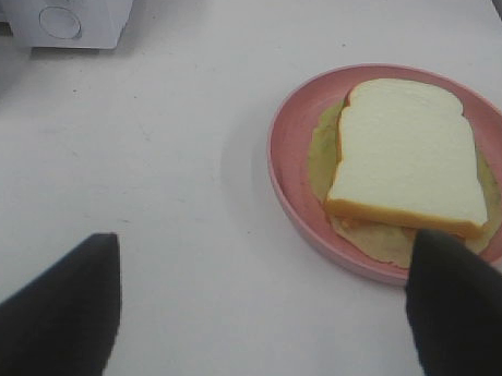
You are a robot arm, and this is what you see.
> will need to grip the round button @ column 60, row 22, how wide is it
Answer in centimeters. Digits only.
3.7
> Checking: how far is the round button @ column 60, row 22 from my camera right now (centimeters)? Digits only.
49.5
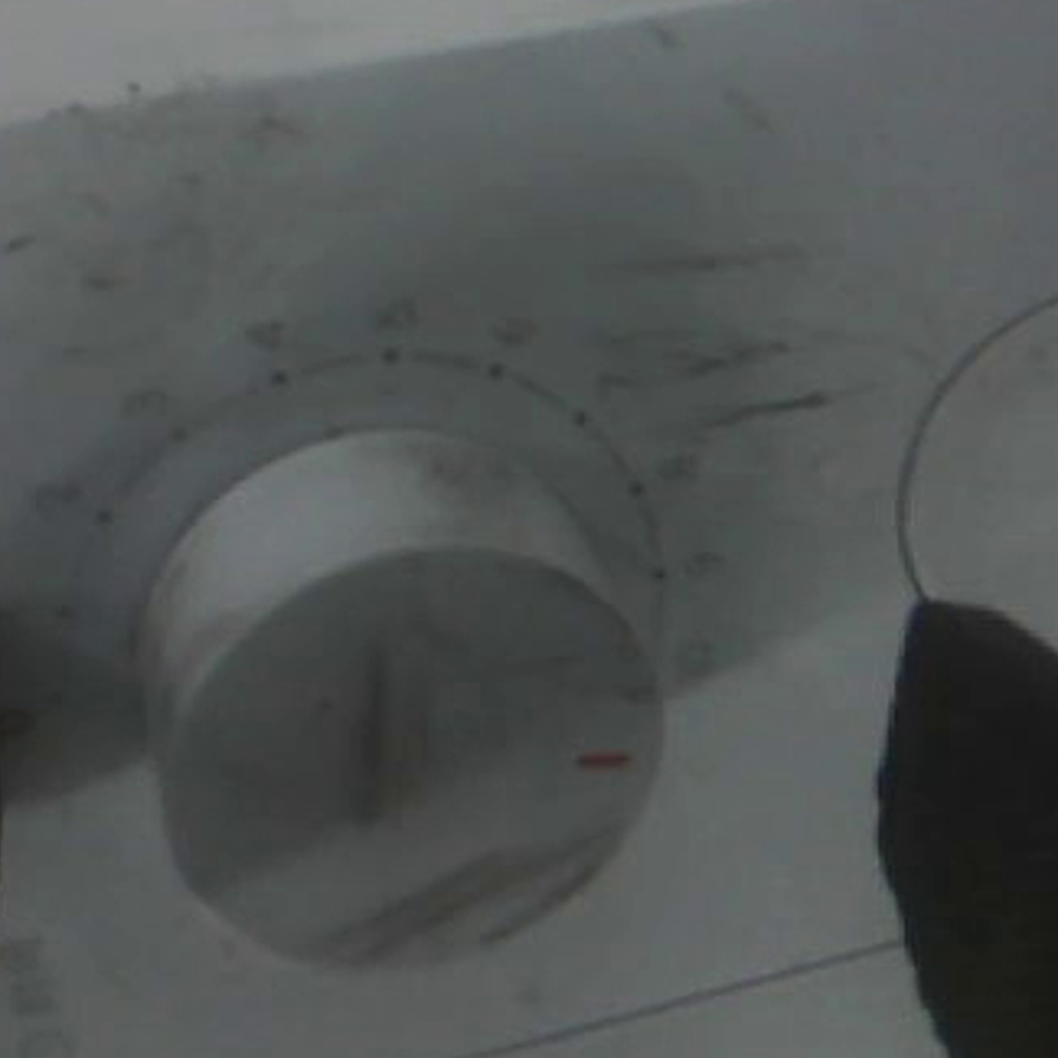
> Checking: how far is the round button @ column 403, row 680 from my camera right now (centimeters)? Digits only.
11.3
